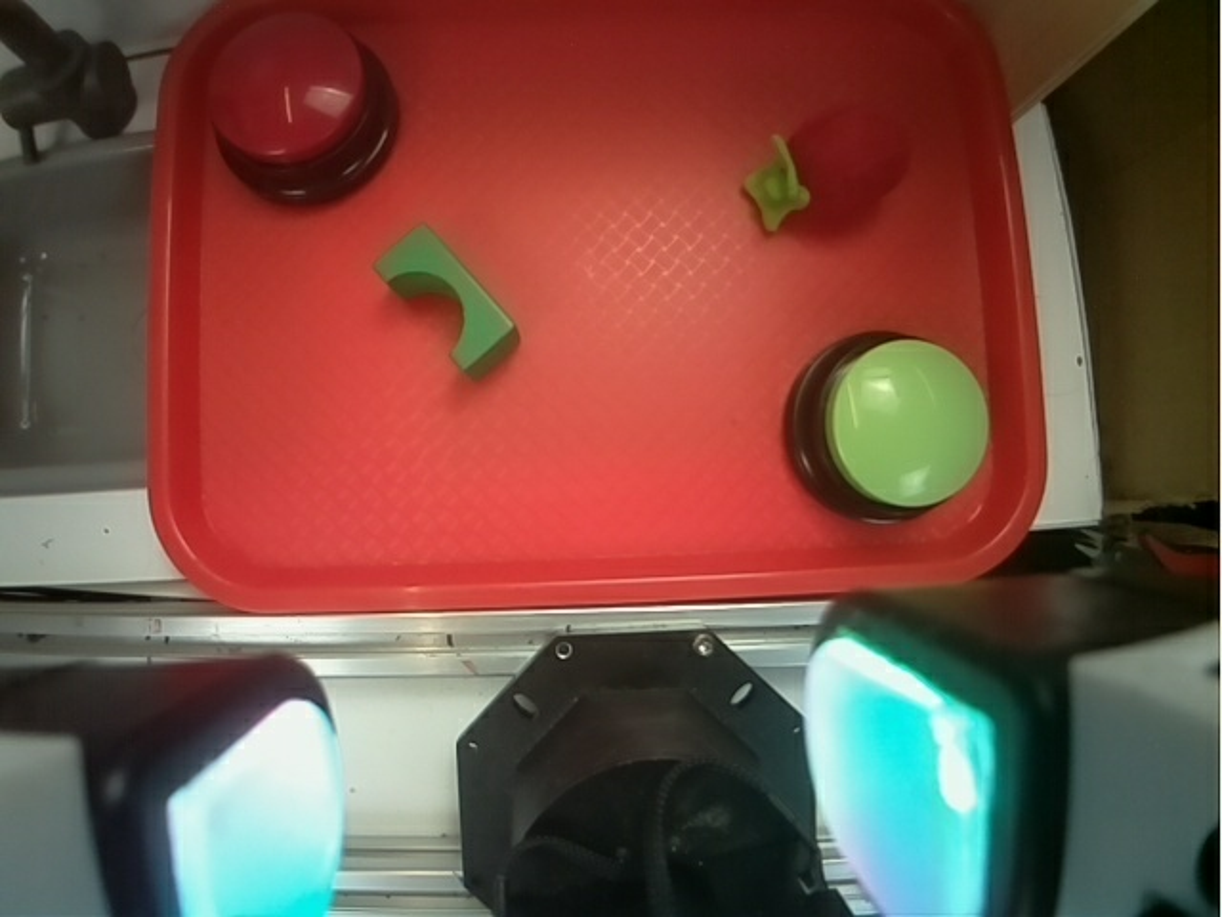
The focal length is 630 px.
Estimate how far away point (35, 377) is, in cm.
30.5
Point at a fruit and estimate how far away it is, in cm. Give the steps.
Location: (841, 161)
Endpoints: (757, 202), (905, 136)
Size in pixels = sqrt((905 - 757)^2 + (202 - 136)^2) = 162 px
Real size ≈ 7.1 cm
Depth = focal length * real size / size in pixels = 630 * 7.1 / 162 = 27.6 cm
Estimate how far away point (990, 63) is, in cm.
29.0
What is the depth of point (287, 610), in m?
0.284
